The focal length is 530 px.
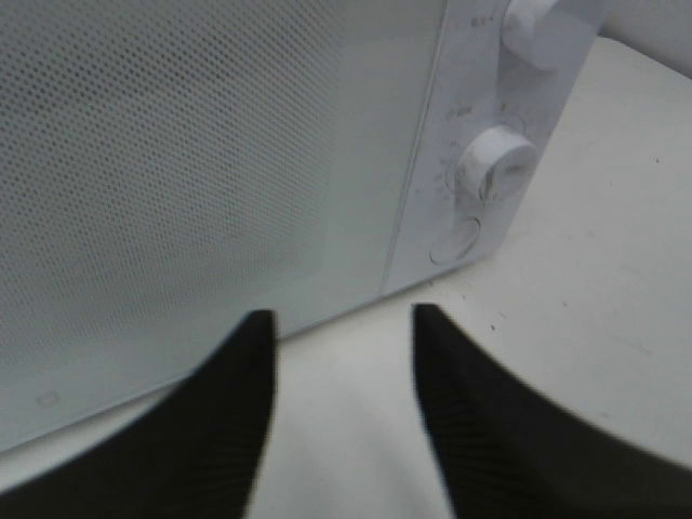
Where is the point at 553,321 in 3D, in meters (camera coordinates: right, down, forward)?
(0.123, 0.050, 0.315)

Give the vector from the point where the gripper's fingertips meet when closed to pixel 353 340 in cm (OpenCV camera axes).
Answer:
(0.5, 2.7, 18.2)

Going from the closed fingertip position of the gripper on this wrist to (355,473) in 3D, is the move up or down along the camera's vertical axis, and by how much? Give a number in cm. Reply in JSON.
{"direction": "down", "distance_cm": 7.9}

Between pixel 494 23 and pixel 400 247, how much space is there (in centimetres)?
11.3

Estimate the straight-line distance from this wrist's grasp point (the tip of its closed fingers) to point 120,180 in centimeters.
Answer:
9.4

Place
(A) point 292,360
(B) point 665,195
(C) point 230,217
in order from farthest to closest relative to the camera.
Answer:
(B) point 665,195 > (A) point 292,360 > (C) point 230,217

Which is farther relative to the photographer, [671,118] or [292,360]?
[671,118]

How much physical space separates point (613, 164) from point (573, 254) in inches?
5.08

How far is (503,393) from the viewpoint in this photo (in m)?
0.082

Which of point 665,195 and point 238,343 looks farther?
point 665,195

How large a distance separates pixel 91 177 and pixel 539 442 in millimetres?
142

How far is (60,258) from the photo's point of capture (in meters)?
0.172

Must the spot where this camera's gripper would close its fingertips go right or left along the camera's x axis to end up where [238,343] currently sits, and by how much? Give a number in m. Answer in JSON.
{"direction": "left", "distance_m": 0.020}

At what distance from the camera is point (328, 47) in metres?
0.172

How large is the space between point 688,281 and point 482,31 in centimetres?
24.8

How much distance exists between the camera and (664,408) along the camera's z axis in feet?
0.912

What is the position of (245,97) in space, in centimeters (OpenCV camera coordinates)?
(-3.1, -4.3, 16.8)

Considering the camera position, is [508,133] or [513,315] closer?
[508,133]

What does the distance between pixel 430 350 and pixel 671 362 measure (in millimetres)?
257

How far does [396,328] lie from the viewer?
1.008 feet

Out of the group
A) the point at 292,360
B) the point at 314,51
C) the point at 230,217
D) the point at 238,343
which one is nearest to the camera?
the point at 238,343

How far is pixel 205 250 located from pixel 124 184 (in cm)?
4.5

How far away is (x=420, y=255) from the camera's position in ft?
0.936

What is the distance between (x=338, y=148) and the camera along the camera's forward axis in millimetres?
203

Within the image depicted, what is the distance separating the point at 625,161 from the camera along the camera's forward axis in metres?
0.446

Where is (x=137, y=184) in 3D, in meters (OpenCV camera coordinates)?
(-0.065, -0.016, 0.168)

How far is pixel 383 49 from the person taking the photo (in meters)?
0.183
